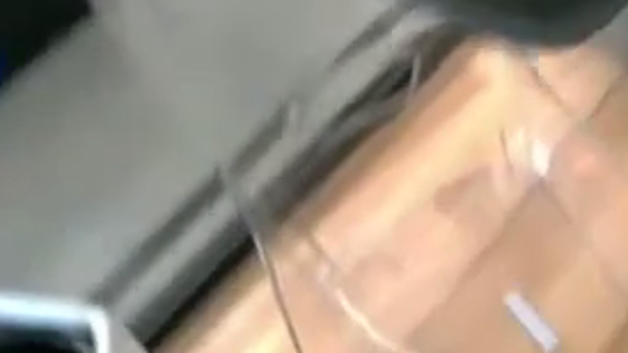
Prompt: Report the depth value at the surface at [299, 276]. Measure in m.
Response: 0.480 m.

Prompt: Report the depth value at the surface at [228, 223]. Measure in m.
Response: 0.508 m.

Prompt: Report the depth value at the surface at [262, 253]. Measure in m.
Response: 0.497 m.

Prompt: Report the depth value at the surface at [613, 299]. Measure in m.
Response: 0.392 m.

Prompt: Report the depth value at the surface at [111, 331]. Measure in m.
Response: 0.302 m.

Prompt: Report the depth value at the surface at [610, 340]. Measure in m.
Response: 0.375 m.

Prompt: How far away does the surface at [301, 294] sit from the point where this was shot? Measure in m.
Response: 0.469 m.

